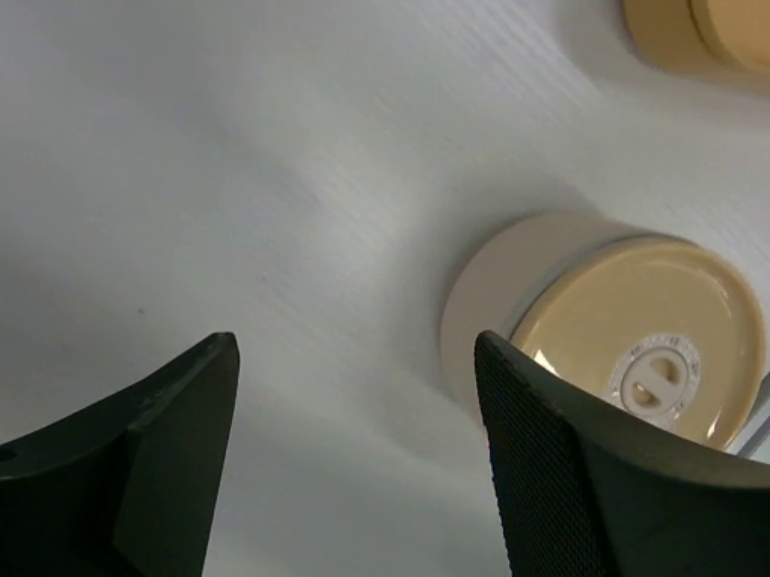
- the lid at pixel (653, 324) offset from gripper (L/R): 11.5 centimeters to the right
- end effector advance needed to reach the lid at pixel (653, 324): 4.8 centimeters
